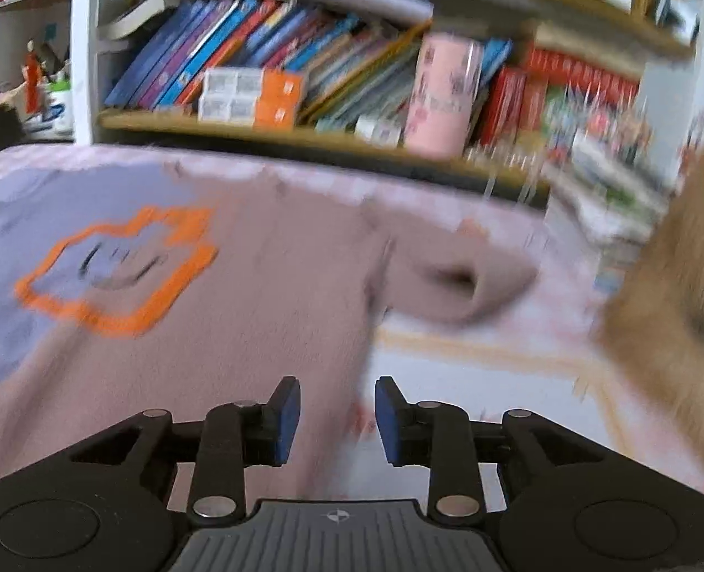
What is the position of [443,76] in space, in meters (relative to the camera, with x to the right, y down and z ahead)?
(0.116, -0.261, 0.462)

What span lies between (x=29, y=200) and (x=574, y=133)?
0.707 meters

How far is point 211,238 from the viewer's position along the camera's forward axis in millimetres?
321

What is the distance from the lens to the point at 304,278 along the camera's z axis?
30.2 cm

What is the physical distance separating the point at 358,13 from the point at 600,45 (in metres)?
0.370

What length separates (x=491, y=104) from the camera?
0.537 metres

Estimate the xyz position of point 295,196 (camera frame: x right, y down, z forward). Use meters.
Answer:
(-0.057, -0.092, 0.418)

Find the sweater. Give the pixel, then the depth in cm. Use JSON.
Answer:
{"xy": [250, 307], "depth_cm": 25.9}

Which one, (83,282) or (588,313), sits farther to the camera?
(588,313)

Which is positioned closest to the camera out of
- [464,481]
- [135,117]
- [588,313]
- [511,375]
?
[464,481]

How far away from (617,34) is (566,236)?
36.3 cm

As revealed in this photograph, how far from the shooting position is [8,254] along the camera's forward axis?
258 mm

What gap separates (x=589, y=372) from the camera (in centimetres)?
25.9

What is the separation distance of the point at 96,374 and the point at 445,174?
0.491m

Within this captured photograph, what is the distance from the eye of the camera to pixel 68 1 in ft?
2.080

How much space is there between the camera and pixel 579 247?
0.421m

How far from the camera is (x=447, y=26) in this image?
0.542m

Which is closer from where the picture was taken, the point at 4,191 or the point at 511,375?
the point at 511,375
